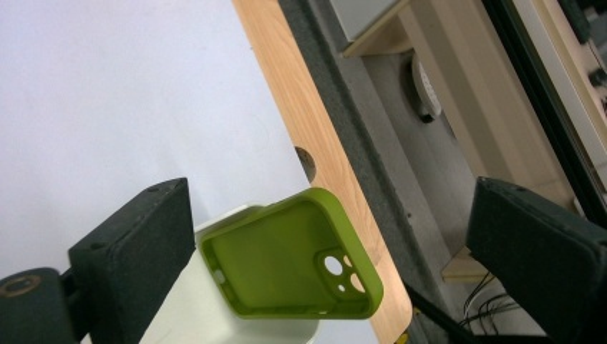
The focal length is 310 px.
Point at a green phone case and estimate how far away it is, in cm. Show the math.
Location: (268, 250)
Opposite edges: (263, 207), (314, 317)
Size in the image = sqrt((314 - 263)**2 + (317 - 207)**2) = 121 px
True size ~ 7.6 cm
Depth = focal length * true size / size in the image = 310 * 7.6 / 121 = 19.5 cm
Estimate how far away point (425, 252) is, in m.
1.46
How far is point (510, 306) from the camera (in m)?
1.26
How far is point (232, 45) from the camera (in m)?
0.35
